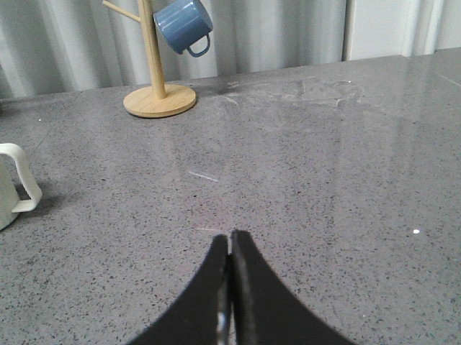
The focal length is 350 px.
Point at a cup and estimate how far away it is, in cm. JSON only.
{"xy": [183, 21], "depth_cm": 52.4}
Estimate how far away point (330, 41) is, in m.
0.754
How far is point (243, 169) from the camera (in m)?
0.432
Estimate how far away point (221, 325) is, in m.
0.067
